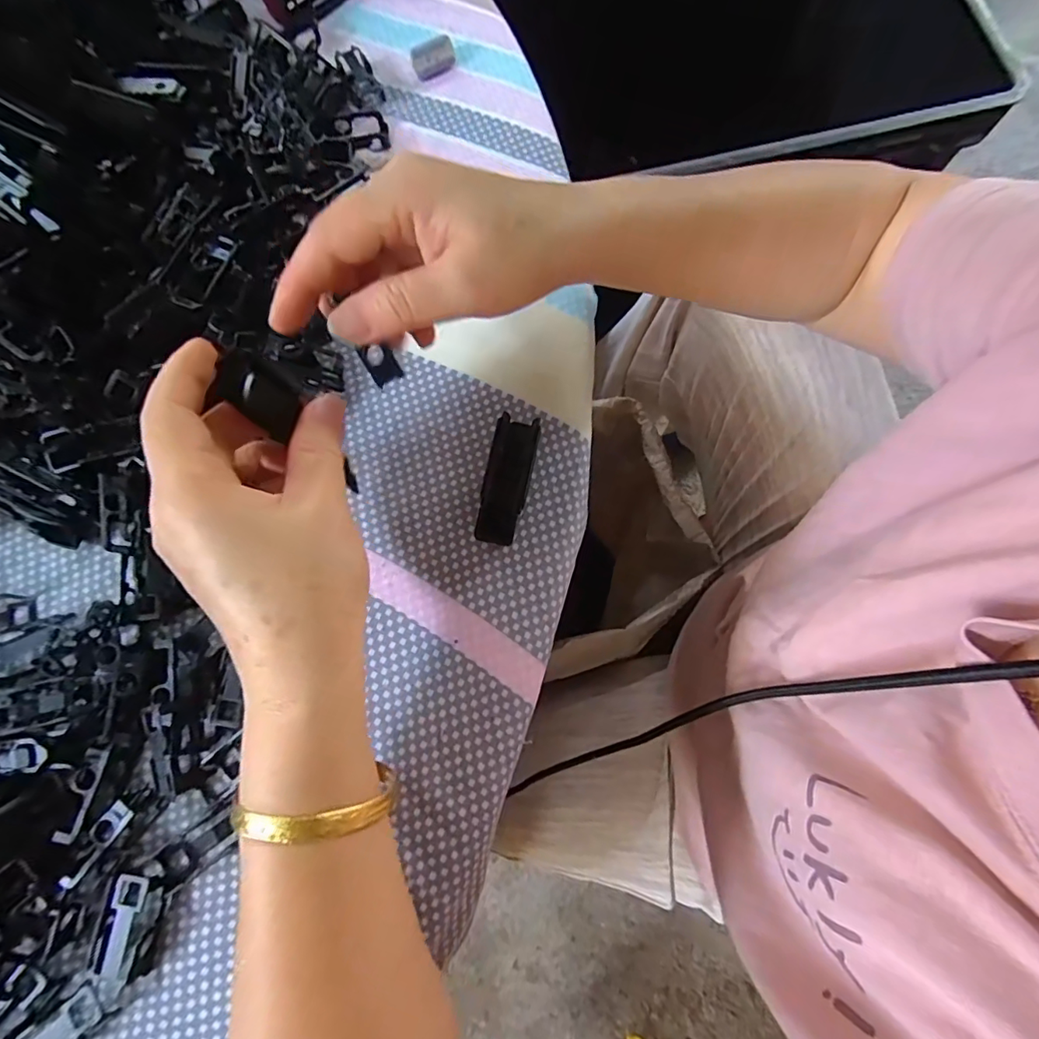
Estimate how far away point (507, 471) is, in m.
0.25
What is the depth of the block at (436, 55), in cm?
31.7
